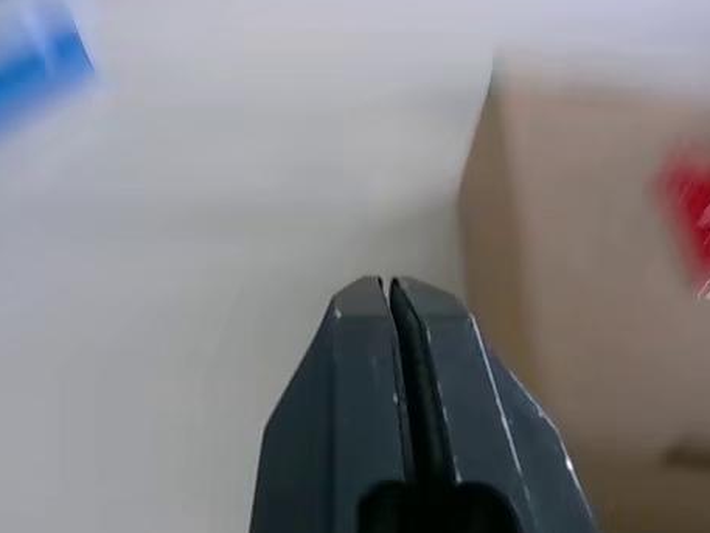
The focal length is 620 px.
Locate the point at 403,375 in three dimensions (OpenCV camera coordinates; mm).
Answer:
(6, 13, 72)

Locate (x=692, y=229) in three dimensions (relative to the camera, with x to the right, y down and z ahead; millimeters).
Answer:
(92, -10, 167)

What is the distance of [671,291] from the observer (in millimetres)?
152

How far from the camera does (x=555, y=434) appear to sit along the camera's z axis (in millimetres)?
63

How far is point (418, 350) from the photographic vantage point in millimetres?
71

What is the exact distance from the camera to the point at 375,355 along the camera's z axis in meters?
0.069

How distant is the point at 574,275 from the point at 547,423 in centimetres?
9.8

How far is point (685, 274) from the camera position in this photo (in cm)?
15.7

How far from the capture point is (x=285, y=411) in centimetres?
6.8

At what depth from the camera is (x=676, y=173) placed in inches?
7.16

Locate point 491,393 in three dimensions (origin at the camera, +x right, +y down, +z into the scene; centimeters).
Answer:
(1.4, 1.3, 6.5)

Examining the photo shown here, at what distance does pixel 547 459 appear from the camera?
61 millimetres

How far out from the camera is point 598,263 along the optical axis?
0.516ft
